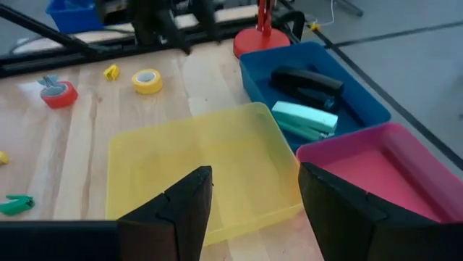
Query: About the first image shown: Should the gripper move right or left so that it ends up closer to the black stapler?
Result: Right
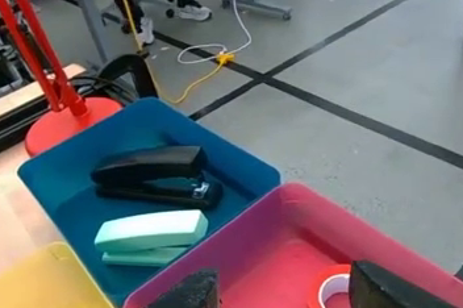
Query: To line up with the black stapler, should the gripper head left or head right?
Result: Left
